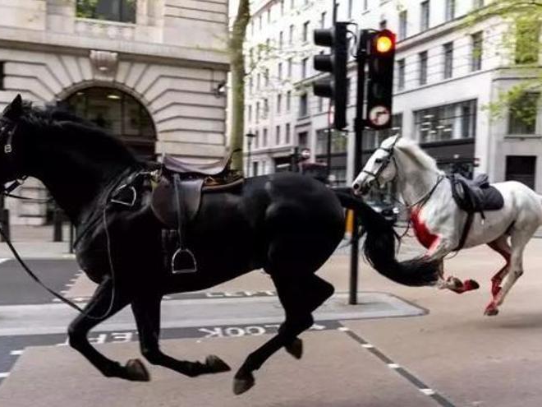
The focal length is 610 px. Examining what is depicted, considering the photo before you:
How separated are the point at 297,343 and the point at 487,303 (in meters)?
4.54

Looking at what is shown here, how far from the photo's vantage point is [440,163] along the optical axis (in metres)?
38.3

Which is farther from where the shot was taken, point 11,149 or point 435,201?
point 435,201

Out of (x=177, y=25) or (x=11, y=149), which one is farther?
(x=177, y=25)

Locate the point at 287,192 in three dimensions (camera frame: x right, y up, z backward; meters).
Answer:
(0.11, 0.08, -4.34)

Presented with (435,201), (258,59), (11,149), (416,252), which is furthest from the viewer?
(258,59)

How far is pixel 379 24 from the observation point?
1783 inches

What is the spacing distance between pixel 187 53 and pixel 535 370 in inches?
810

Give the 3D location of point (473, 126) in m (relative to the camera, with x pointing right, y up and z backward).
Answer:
(11.96, 4.56, -36.25)

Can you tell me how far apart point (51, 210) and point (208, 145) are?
20.9 feet

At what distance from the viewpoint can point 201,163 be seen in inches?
187

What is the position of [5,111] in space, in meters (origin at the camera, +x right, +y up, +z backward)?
(-1.74, 0.60, -4.03)

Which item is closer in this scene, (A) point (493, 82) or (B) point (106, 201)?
(B) point (106, 201)

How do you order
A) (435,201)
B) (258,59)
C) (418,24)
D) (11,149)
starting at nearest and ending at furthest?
(11,149), (435,201), (258,59), (418,24)

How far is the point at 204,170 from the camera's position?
438 centimetres

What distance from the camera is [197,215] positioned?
4.13m

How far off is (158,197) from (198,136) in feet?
66.3

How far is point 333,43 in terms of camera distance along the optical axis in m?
7.74

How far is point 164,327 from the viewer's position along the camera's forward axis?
6917 mm

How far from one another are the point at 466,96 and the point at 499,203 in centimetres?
3142

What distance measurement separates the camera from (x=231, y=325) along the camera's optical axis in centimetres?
706

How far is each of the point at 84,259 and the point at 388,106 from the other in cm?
472

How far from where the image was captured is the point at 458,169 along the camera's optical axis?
8462mm
